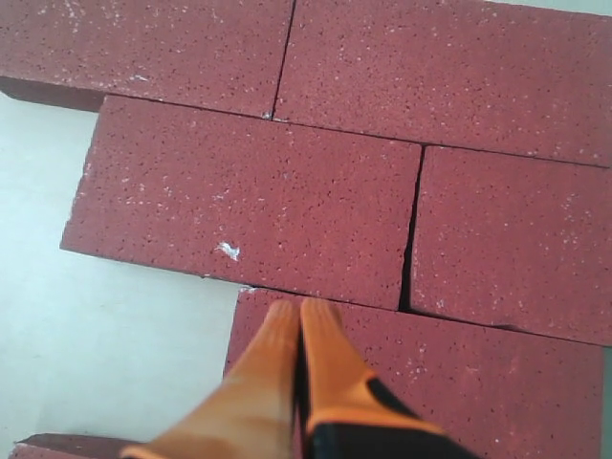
- jaw alignment to the red brick at (511, 394): Right: 13.1 cm, then down: 14.0 cm.
- end effector to the red brick at (511, 394) axial: 13.5 cm.
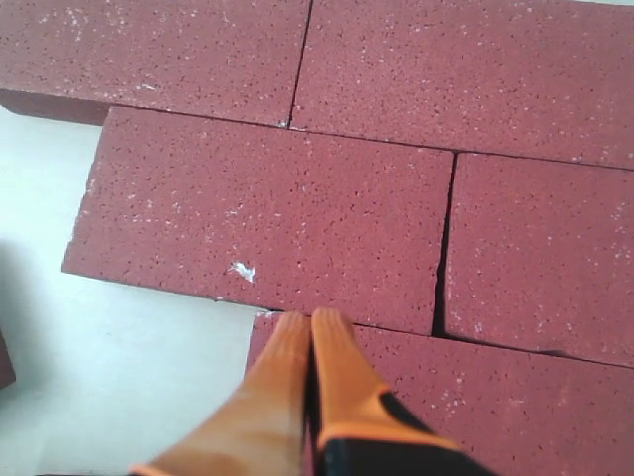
- end effector to the red brick at (540, 258) axial: 16.5 cm.
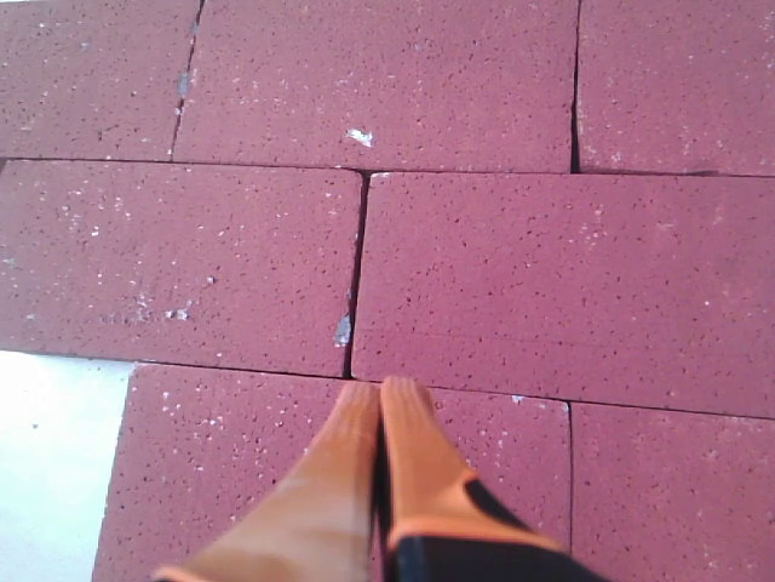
- end effector to the red brick at (455, 84) axial: 26.3 cm.
